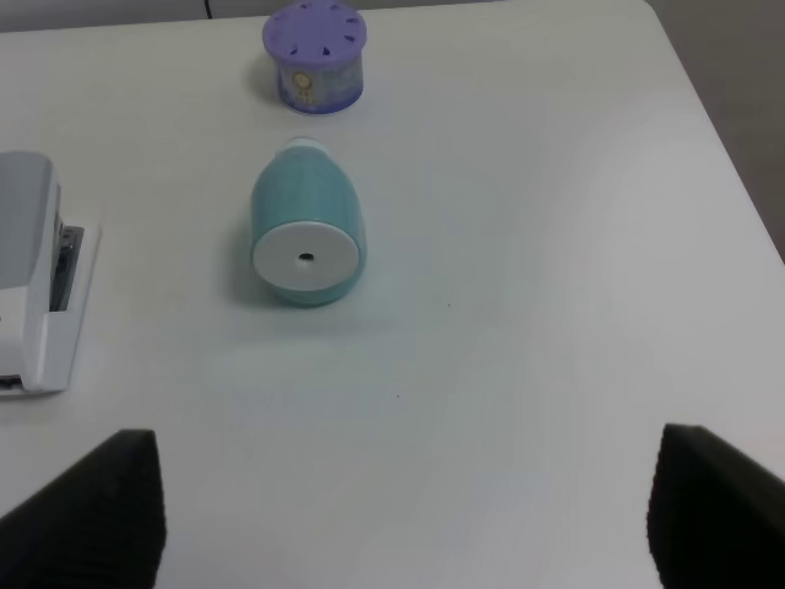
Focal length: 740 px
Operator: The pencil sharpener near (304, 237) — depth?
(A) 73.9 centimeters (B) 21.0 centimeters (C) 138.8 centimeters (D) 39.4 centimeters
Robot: (D)
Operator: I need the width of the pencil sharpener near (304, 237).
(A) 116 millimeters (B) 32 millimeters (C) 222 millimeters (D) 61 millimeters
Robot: (D)
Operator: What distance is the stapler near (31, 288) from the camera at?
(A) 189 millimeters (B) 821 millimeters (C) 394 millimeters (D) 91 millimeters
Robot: (C)
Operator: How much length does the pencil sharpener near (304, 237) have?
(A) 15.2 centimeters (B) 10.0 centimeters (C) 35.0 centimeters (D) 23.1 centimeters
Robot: (B)
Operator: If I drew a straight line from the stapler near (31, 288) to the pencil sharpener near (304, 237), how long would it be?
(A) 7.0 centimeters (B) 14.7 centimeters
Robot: (B)
